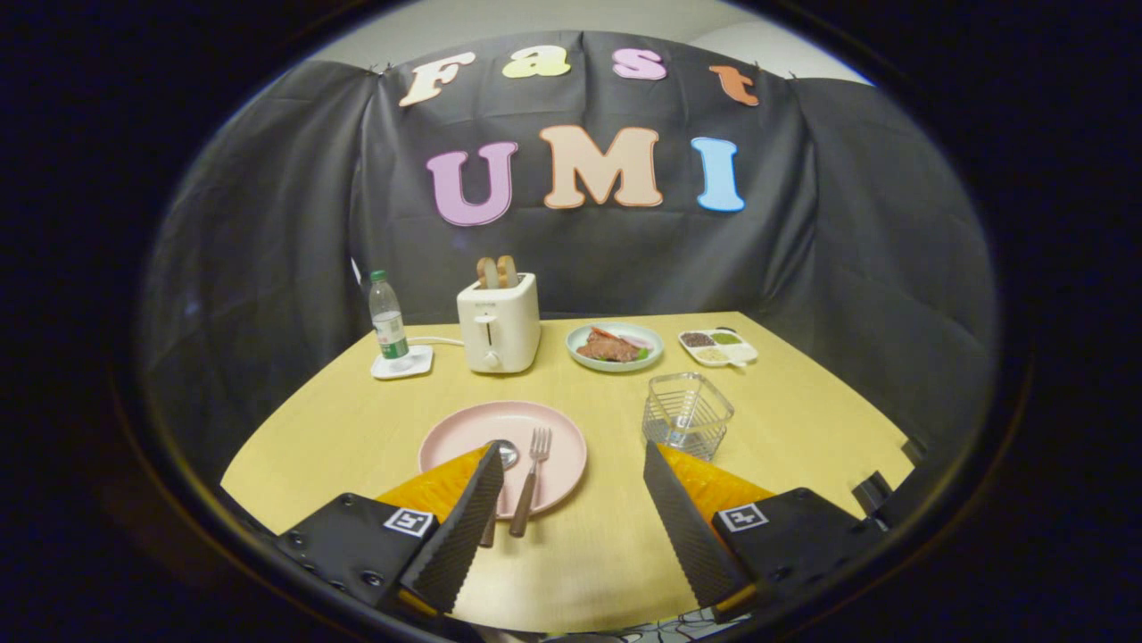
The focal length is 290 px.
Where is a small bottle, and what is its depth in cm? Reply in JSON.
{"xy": [382, 297], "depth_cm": 47.6}
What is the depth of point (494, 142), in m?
0.678
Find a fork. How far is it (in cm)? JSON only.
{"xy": [541, 436], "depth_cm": 36.2}
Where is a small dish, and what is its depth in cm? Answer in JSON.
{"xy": [640, 336], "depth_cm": 65.4}
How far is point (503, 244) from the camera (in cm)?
81.8
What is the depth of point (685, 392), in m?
0.336
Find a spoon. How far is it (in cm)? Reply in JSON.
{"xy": [509, 454], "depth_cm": 32.6}
